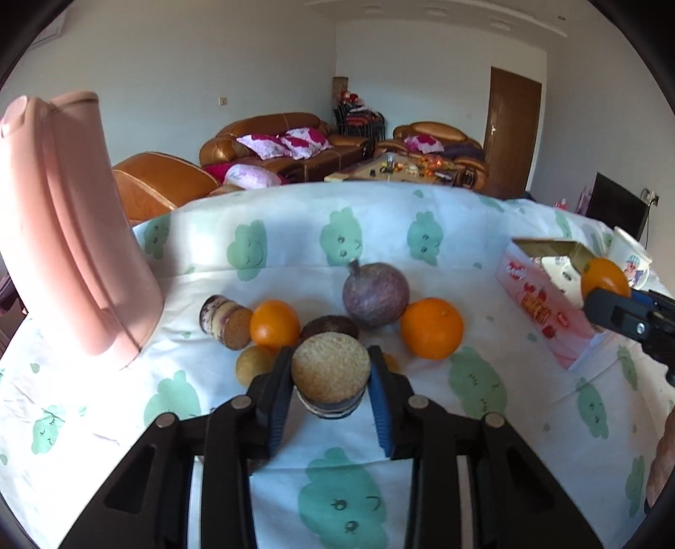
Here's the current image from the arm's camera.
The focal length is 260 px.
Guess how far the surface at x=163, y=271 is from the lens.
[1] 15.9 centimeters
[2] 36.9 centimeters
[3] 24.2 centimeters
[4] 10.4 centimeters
[3] 24.2 centimeters
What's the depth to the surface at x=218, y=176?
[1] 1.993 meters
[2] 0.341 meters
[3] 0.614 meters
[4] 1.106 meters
[4] 1.106 meters
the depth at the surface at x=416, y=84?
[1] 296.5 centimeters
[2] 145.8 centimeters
[1] 296.5 centimeters
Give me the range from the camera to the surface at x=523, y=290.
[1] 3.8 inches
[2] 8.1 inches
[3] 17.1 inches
[2] 8.1 inches
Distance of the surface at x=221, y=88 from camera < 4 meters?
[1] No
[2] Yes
[2] Yes
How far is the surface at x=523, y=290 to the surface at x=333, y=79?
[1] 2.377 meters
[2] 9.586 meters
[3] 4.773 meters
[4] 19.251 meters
[3] 4.773 meters
